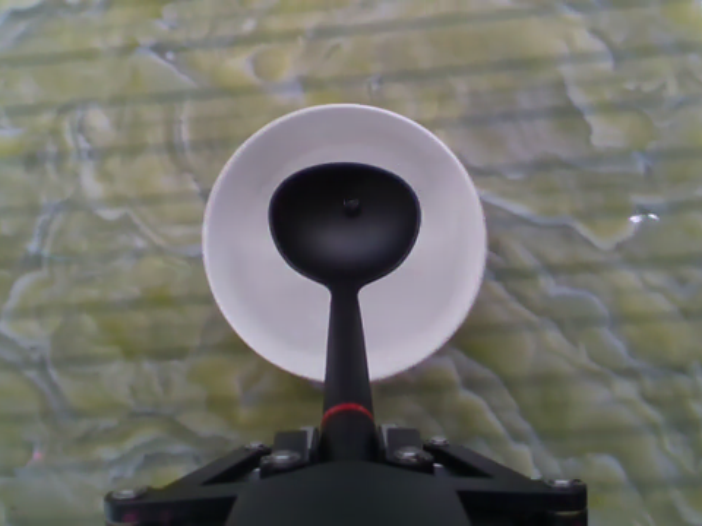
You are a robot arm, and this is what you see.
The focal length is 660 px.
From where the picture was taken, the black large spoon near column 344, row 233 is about 12 inches away.
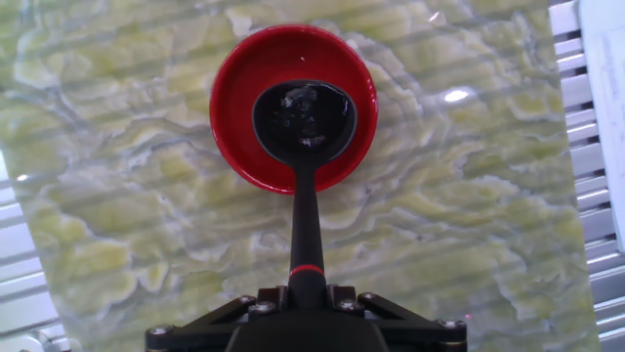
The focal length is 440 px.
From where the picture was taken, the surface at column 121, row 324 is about 20 inches away.
